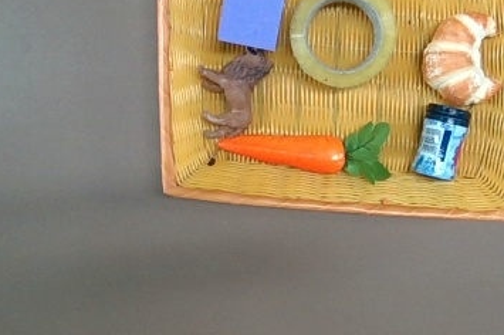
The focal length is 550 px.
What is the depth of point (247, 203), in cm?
59.3
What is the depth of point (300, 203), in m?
0.59
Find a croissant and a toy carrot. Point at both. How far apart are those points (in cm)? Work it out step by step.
Croissant: at (453, 66), depth ≈ 57.9 cm
Toy carrot: at (311, 154), depth ≈ 61.1 cm
Difference in the image plane ≈ 17.6 cm
Depth difference = 61.1 − 57.9 = 3.2 cm
Distance = √(difference in the image plane² + depth difference²) = √(17.6² + 3.2²) = 17.9 cm
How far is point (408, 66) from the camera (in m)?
0.62
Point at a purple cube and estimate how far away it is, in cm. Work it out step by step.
Location: (254, 7)
Opposite edges: (221, 9), (280, 21)
Apparent span = √((280 − 221)² + (21 − 9)²) = 60 px
Actual span ≈ 6.0 cm
Depth = focal length × actual span / apparent span = 550 × 6.0 / 60 = 55.0 cm
